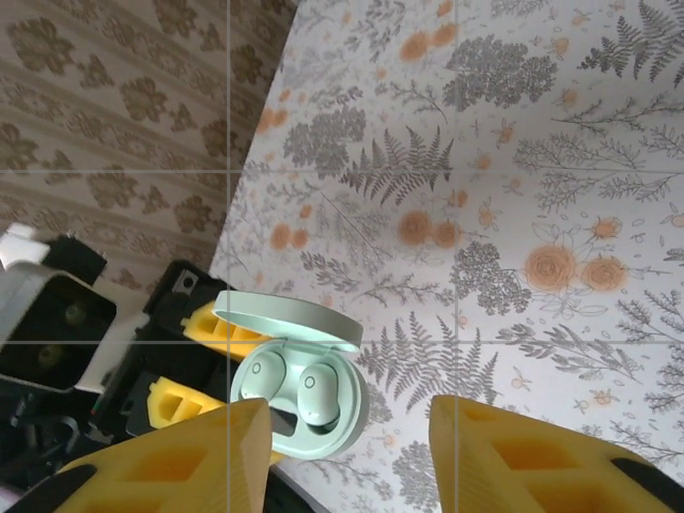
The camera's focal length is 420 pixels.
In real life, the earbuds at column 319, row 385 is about 0.02 m long.
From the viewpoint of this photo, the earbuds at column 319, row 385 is 0.15 m away.
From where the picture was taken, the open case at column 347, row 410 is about 0.15 m away.
